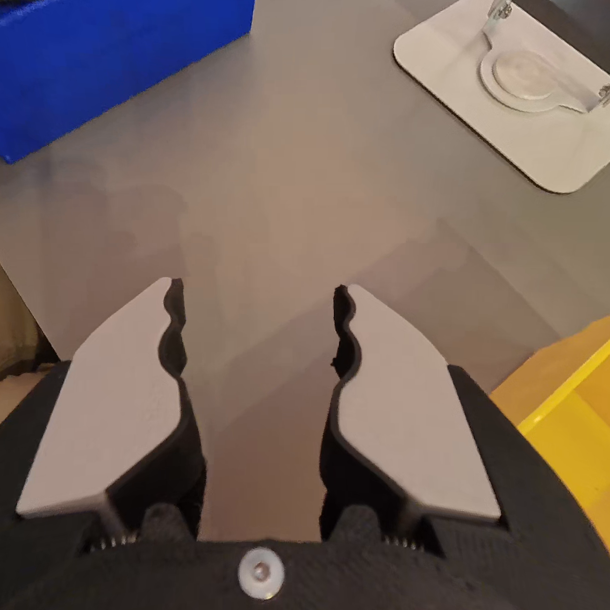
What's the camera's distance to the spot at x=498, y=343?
0.311 meters.
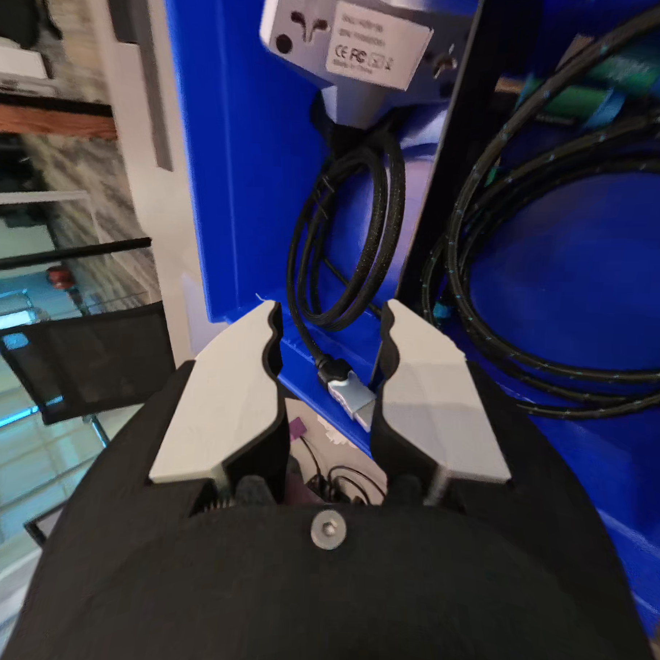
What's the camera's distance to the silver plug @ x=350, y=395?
0.172 meters.
